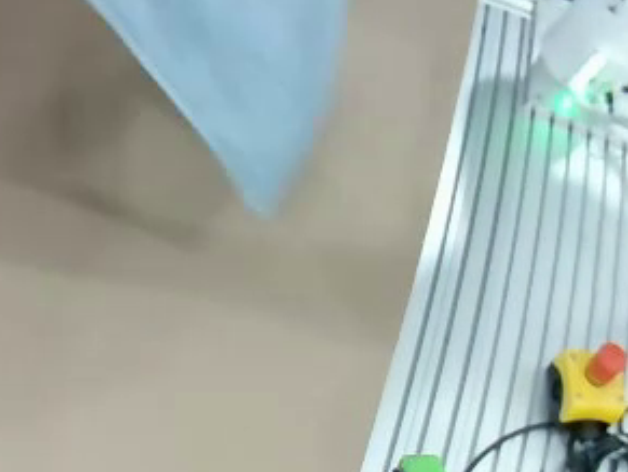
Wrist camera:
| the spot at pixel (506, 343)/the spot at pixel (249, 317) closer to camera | The spot at pixel (249, 317). |
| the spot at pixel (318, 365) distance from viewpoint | 71.9 centimeters. |
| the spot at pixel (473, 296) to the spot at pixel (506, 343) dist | 6.9 centimeters. |
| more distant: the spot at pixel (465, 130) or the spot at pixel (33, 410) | The spot at pixel (465, 130). |
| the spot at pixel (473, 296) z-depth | 94.0 centimeters. |
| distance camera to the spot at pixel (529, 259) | 97.7 centimeters. |
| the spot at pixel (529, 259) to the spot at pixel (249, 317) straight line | 42.1 centimeters. |
